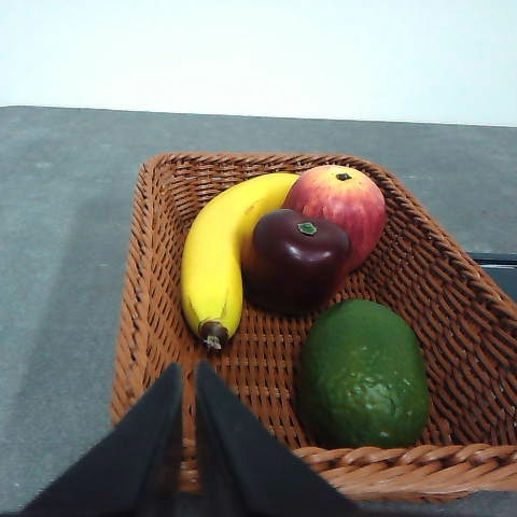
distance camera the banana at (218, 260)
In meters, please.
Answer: Roughly 0.288 m.
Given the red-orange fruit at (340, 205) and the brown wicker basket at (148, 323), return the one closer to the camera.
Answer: The brown wicker basket.
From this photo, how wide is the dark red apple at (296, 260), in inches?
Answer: Roughly 2.2 in.
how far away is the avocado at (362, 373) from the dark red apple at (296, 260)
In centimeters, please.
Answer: Roughly 8.0 cm.
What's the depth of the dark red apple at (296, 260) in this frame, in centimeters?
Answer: Roughly 27.2 cm.
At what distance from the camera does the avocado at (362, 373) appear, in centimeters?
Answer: Roughly 20.9 cm.
